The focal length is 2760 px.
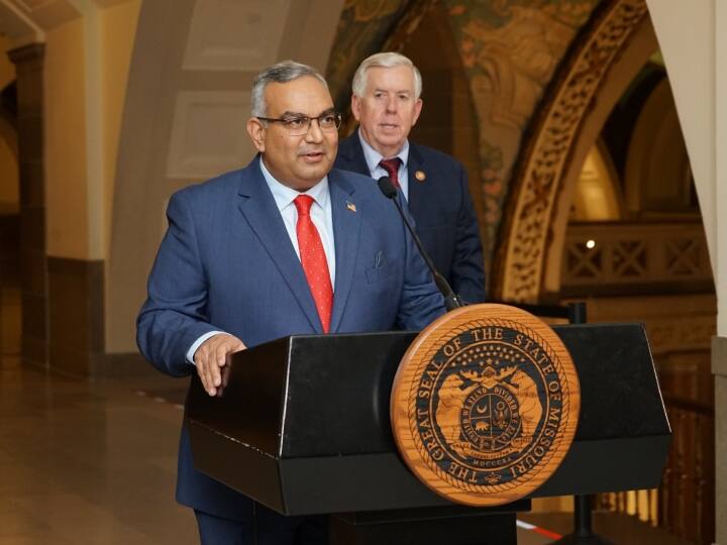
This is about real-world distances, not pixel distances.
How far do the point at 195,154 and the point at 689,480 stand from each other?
4742 mm

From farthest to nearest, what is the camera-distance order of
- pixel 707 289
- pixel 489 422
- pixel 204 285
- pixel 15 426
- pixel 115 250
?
pixel 707 289, pixel 115 250, pixel 15 426, pixel 204 285, pixel 489 422

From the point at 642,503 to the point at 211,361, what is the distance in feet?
62.4

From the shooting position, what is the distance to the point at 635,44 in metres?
21.6

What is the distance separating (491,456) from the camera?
3.87 metres

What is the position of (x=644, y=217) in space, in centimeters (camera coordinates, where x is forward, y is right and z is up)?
(3578, 364, 71)

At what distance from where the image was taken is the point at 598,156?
119ft

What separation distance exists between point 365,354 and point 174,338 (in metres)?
0.89

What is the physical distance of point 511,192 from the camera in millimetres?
22328

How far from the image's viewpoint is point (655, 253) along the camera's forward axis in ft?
91.1

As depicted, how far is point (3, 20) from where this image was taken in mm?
21469

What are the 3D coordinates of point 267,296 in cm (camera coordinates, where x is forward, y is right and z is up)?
(490, -17, -4)

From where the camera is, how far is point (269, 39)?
17.8 m

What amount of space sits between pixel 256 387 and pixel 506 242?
18462mm

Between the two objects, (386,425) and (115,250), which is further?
(115,250)

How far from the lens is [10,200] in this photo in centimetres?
5391

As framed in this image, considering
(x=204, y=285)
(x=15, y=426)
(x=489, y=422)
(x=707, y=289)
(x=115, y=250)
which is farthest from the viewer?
(x=707, y=289)

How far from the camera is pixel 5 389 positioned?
18.6 meters

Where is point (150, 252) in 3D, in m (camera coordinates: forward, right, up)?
(19.58, -1.51, 0.14)

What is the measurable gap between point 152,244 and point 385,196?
14.4m

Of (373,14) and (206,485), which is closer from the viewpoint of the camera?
(206,485)

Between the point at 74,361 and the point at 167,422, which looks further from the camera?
the point at 74,361

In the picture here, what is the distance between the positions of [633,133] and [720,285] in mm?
28949
